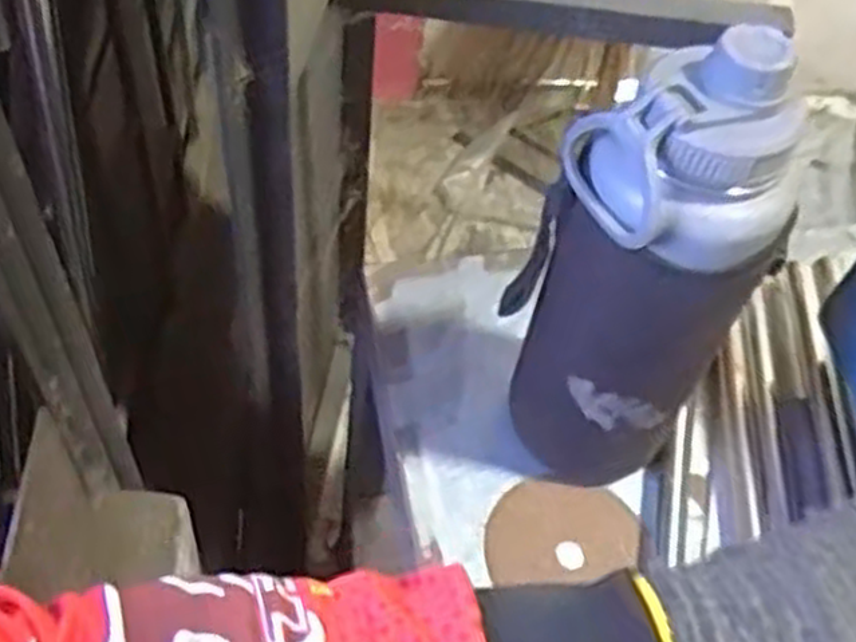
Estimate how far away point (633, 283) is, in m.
0.450
